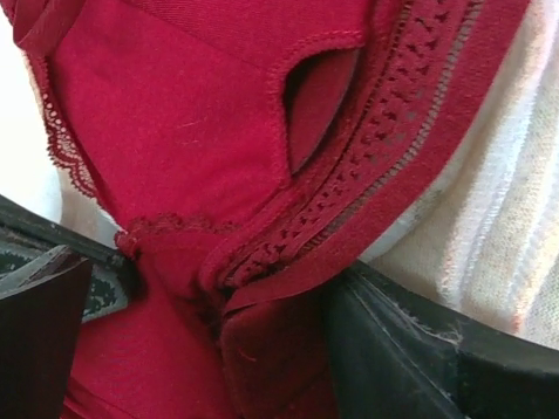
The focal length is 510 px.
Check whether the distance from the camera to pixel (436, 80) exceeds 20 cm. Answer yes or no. no
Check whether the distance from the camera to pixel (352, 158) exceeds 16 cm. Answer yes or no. no
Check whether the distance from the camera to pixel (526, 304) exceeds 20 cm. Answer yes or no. no
